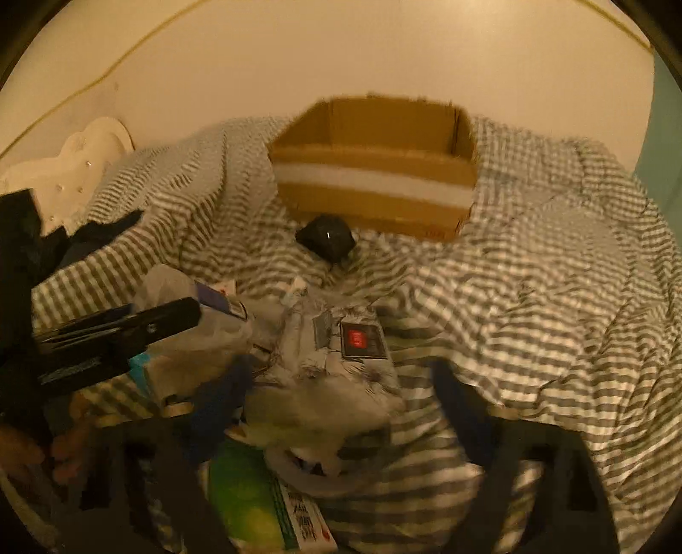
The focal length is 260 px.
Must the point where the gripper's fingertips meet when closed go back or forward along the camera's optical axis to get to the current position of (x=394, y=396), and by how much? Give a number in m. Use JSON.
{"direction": "forward", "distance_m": 0.041}

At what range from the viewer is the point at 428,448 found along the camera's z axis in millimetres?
147

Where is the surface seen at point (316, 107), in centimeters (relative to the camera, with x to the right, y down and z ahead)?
(-4.3, -33.4, 41.4)

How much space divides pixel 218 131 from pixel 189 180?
0.27 metres

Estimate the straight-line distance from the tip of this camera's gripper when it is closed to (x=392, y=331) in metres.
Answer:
0.10

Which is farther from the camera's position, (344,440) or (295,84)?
(295,84)

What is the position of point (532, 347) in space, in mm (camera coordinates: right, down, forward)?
(222, 73, 234)

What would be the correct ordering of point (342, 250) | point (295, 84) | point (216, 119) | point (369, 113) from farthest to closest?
point (216, 119)
point (295, 84)
point (369, 113)
point (342, 250)

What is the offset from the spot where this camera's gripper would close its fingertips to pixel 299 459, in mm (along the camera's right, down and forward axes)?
(-32, 99, 39)

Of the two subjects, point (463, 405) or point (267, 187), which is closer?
point (463, 405)

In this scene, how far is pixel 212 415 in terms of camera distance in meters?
0.07

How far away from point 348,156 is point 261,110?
0.57m

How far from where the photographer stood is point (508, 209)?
1.255ft

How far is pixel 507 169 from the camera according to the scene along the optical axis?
1.348 ft

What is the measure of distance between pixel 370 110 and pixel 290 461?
1.779ft

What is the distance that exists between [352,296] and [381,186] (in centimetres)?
15.1

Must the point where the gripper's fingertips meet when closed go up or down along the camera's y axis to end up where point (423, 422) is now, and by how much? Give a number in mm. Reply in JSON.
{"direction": "down", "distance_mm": 66}

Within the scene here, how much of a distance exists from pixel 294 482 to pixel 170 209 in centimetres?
47.7

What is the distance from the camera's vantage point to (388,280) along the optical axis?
27.4 cm

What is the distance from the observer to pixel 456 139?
38.9cm

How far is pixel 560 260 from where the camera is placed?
0.31m

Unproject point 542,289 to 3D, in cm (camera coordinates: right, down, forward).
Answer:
(29.2, 0.8, 29.3)

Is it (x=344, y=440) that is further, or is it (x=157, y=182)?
(x=157, y=182)

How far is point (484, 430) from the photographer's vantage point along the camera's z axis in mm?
69

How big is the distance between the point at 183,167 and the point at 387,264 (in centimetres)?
63.6

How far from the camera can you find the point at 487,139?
0.42 meters

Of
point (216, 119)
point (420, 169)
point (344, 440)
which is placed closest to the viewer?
point (344, 440)
